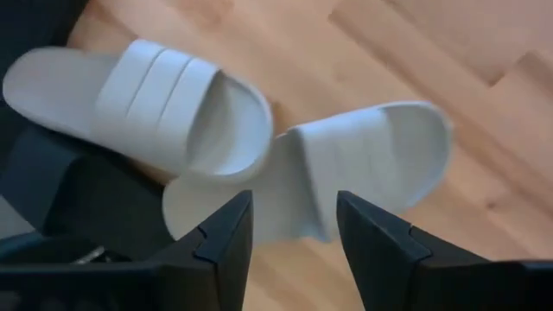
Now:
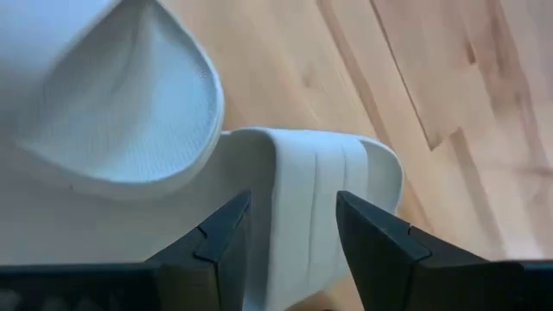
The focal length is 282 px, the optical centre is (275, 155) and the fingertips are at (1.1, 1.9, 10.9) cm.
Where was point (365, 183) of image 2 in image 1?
[389, 146]
